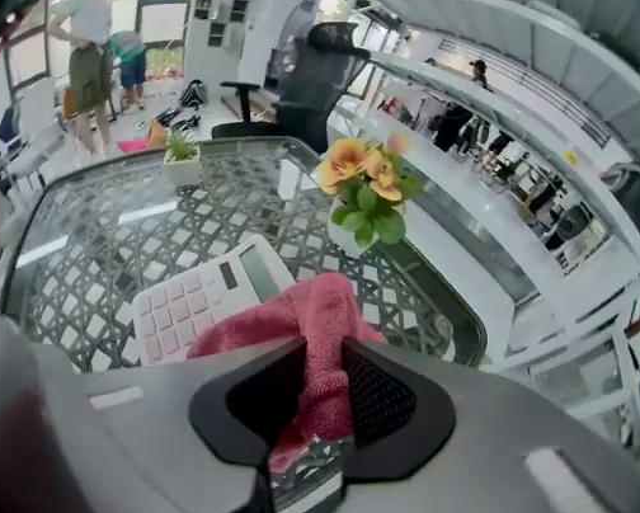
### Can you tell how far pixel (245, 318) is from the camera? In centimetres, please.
Maybe 12.7 centimetres.

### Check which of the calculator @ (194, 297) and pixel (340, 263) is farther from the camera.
Probably pixel (340, 263).

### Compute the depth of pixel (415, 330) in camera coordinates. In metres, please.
About 0.219 metres from the camera.

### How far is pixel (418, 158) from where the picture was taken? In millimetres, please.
I'd estimate 798 millimetres.

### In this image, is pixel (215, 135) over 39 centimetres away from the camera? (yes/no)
Yes.

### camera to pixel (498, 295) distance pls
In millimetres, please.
It's 985 millimetres away.

